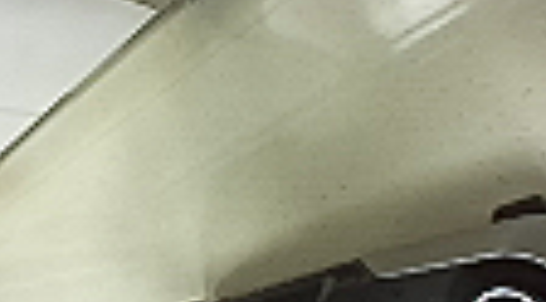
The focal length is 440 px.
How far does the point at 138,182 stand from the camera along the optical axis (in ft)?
3.425

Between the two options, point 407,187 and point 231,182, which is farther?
point 231,182

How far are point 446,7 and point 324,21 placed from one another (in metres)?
0.198

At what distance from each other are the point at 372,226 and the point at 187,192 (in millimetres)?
418

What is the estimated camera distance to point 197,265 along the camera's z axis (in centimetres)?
91.9

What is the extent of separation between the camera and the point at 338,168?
0.743 meters

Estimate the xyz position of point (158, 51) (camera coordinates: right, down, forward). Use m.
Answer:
(-0.263, -0.229, 1.010)

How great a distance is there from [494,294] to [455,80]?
387 millimetres

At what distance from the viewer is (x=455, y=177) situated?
0.637 metres

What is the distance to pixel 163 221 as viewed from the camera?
3.237 feet

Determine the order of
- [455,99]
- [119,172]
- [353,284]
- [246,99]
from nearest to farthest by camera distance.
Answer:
[353,284] → [455,99] → [246,99] → [119,172]

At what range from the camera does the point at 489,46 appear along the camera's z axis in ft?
2.047

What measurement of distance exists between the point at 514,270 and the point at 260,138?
1.788 ft

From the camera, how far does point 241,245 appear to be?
851 mm

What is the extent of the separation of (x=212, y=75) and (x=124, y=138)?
1.066ft

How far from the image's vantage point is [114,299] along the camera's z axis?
42.64 inches

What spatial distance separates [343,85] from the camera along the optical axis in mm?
745

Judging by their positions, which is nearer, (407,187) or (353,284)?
(353,284)

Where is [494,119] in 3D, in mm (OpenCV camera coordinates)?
(304, -43, 614)

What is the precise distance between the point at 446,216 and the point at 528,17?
0.957 ft

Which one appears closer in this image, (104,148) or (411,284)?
(411,284)

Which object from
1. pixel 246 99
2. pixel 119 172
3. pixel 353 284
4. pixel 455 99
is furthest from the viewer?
pixel 119 172

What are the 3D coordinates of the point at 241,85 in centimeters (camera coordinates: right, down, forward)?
(-6.2, -12.8, 86.2)
